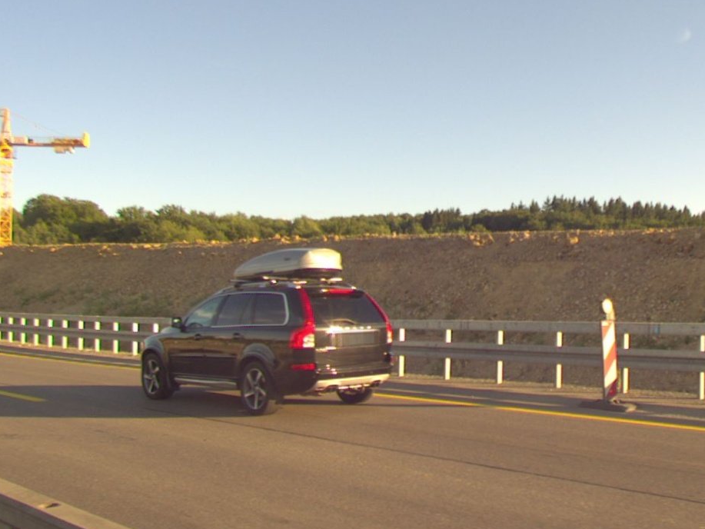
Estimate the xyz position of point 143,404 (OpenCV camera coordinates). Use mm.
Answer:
(-3270, 2181, 12794)

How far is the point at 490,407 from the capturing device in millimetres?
11211

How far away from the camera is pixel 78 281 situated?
48892 mm

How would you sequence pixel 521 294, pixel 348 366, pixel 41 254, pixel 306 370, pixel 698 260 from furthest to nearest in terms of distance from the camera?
pixel 41 254
pixel 521 294
pixel 698 260
pixel 306 370
pixel 348 366

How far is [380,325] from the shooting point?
8.87 m

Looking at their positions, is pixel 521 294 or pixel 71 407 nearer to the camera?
pixel 71 407

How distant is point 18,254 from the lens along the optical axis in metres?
63.3

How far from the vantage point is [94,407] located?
12.5 m

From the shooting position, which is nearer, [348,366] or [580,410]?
[348,366]

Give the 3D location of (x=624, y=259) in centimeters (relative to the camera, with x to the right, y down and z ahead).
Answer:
(803, -16, 2181)

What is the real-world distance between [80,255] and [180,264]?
15.5 meters

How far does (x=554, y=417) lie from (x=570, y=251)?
1443 cm

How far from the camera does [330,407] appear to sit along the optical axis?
9106mm

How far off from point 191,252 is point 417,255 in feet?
60.5

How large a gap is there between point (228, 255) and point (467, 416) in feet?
100

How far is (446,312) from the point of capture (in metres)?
9.80

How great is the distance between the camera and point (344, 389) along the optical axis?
9.16 meters

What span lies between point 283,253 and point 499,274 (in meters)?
14.3

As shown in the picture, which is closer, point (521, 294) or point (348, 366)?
point (348, 366)

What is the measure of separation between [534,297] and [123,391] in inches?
480

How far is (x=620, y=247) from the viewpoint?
22308 mm

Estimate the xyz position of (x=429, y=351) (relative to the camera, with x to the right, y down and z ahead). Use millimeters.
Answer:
(952, 1029, 9329)

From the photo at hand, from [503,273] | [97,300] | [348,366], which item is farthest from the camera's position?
[97,300]
